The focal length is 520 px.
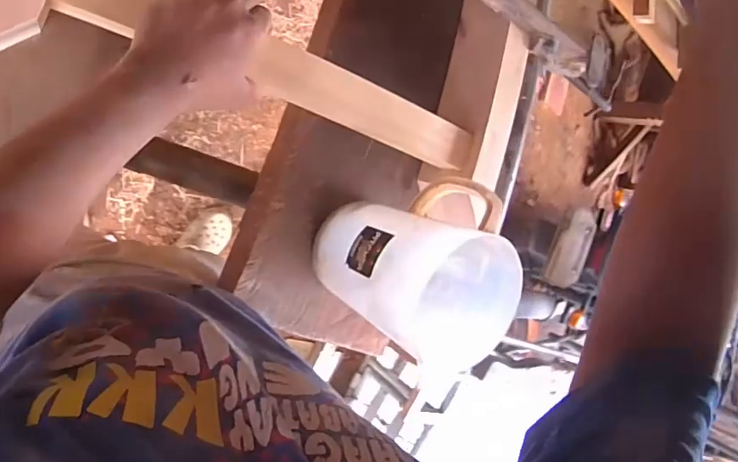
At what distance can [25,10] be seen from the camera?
308 mm

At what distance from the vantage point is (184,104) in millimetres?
376

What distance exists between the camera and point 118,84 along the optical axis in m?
0.327

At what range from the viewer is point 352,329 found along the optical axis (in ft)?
2.156

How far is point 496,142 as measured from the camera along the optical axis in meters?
0.595

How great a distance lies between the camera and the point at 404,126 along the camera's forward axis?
1.750 ft

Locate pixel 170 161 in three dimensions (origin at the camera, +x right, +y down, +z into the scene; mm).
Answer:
(-215, -74, 535)

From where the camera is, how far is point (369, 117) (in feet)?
1.676

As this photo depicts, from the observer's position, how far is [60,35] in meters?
0.391

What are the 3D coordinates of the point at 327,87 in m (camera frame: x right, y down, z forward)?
(-0.037, -0.135, 0.483)

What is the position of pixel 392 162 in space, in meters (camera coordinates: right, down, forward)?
(0.029, -0.082, 0.639)

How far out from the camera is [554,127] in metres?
2.134
